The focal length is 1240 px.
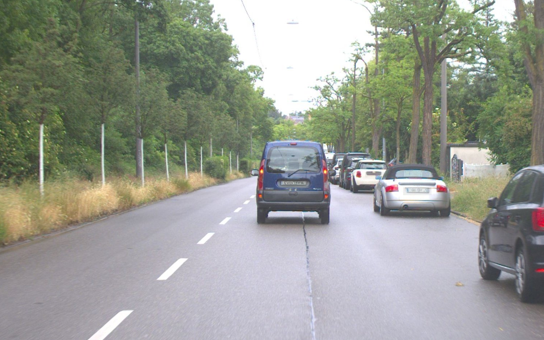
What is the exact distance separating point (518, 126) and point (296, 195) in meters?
25.3

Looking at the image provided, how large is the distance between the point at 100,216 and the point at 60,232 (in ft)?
17.2

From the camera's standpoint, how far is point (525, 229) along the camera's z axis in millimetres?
12669

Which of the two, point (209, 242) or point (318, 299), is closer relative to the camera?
point (318, 299)

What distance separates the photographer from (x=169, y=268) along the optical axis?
53.8 ft

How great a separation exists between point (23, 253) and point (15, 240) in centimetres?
196

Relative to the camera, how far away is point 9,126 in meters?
48.6

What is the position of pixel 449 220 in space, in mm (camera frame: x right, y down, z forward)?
(4094, 1142, 28578)

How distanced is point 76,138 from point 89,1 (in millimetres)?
18946

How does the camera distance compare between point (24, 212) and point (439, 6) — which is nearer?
point (24, 212)

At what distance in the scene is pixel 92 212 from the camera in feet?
96.6

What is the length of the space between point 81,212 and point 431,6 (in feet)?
80.6

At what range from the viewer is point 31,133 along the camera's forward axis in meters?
49.8

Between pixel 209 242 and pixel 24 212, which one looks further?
pixel 24 212

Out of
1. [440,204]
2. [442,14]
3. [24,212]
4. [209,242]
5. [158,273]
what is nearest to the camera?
[158,273]

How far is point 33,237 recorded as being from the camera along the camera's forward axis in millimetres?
22819

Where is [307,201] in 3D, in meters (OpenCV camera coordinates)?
(0.76, 0.66, 26.39)

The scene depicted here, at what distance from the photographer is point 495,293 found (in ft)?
45.3

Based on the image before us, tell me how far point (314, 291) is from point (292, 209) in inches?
501

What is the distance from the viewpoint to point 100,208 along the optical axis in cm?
3041

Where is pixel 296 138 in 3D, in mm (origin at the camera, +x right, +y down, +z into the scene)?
(529, -680, 26664)

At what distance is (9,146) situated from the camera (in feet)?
159

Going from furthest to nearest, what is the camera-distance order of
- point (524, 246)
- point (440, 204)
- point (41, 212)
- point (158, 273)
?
point (440, 204) → point (41, 212) → point (158, 273) → point (524, 246)
